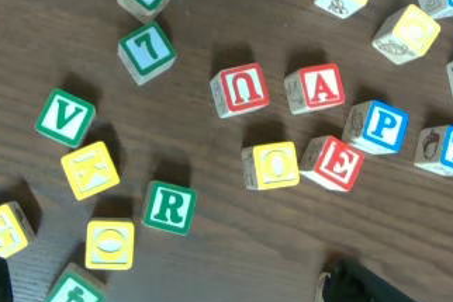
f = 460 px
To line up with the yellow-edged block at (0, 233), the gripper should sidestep left.
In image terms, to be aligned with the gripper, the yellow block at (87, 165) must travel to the right.
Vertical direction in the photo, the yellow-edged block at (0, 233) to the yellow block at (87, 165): up.
